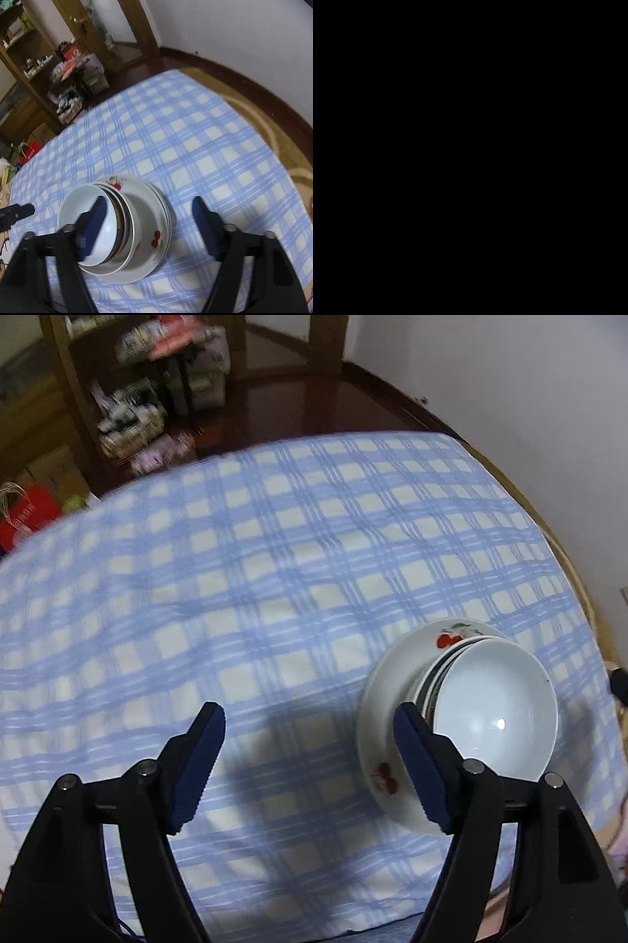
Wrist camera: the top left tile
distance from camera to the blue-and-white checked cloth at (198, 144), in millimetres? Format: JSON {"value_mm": 275}
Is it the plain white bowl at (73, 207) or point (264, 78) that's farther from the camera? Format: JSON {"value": "point (264, 78)"}
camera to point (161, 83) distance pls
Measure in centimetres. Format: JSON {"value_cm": 42.5}
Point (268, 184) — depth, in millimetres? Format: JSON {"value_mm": 200}
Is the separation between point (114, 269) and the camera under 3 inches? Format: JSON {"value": false}
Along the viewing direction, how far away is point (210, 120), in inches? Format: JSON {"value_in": 11.9}
